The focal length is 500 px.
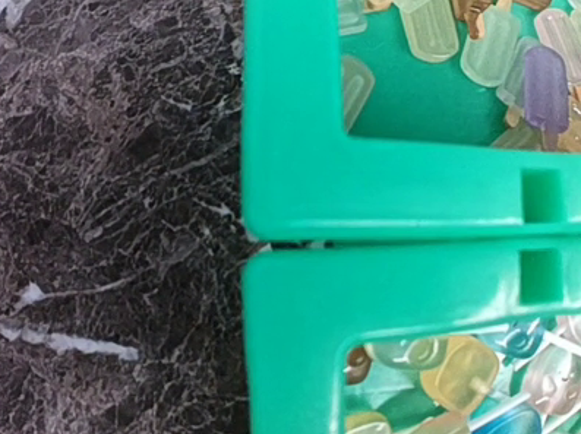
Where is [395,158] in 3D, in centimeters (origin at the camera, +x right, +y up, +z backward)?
(1.1, 0.6, -5.2)

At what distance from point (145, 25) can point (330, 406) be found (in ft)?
0.503

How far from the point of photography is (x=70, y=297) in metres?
0.154

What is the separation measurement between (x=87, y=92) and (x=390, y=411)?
139 millimetres

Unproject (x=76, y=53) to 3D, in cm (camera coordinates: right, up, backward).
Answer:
(-7.5, 5.8, -16.0)

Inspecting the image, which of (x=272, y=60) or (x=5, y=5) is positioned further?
(x=5, y=5)

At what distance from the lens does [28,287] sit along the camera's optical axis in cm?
15.2

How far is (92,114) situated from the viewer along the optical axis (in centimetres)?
15.9

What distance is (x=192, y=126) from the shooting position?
164 millimetres

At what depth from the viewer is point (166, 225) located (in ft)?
0.525

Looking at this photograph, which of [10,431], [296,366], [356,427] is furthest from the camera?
[10,431]

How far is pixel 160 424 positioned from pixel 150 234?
0.210ft

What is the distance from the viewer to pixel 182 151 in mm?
162

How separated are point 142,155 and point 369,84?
0.254 ft

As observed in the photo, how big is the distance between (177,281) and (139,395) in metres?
0.041

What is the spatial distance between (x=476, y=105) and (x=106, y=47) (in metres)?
0.124

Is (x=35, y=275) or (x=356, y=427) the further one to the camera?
(x=35, y=275)

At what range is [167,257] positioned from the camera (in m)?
0.159

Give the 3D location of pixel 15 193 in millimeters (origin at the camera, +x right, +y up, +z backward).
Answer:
(-94, 8, -154)

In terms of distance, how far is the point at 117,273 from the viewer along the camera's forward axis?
0.157 m

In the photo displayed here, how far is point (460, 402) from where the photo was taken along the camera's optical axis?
12.5 cm

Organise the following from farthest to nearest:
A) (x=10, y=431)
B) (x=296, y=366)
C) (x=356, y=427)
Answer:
(x=10, y=431) > (x=356, y=427) > (x=296, y=366)

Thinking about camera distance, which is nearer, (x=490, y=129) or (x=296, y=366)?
(x=296, y=366)
